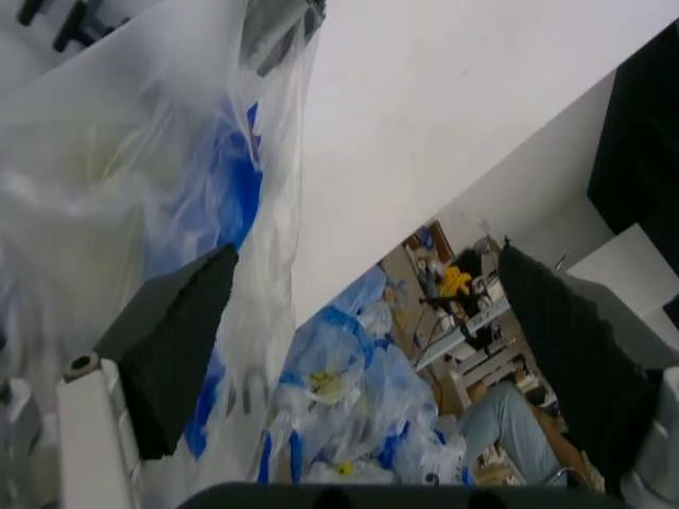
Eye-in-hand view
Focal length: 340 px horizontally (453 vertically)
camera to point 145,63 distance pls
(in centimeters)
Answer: 23.6
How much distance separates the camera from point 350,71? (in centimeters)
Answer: 38.0
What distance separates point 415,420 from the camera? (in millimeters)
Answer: 1104
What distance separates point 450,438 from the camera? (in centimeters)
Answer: 114.7
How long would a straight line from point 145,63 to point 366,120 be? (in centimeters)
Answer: 26.7
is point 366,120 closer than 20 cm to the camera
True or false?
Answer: false
